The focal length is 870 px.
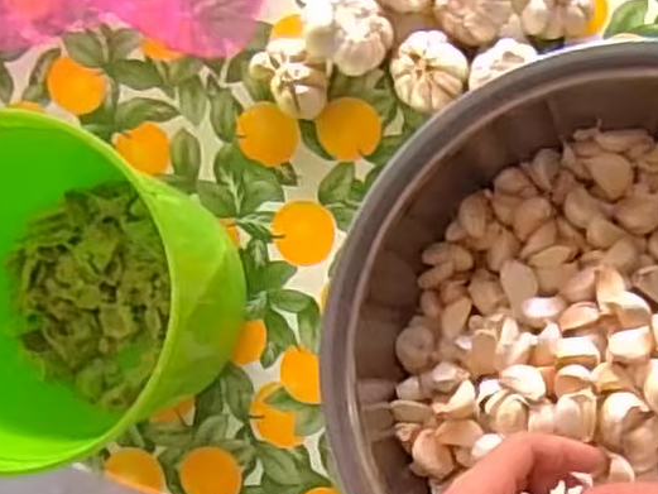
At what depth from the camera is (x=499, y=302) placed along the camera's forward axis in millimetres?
563

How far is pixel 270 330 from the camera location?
2.215 feet

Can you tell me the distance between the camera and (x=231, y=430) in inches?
26.67

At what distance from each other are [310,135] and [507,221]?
0.587 ft

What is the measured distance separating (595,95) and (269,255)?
0.884 ft

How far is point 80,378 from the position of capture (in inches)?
27.79

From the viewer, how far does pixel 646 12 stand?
0.618 metres

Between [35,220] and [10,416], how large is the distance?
0.468 ft

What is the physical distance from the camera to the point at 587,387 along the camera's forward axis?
51.1cm

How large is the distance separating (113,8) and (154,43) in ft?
0.154

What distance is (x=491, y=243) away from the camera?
583mm

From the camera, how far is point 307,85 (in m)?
0.650

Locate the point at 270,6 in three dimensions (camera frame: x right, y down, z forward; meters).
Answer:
(-0.040, -0.178, 0.690)

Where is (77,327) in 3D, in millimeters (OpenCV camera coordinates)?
(-184, 63, 697)

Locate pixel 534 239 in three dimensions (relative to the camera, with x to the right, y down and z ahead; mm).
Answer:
(136, -5, 565)

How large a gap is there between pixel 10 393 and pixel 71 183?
15.8cm

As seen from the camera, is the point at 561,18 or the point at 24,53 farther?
the point at 24,53

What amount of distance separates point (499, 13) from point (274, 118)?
0.186 m

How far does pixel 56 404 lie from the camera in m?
0.705
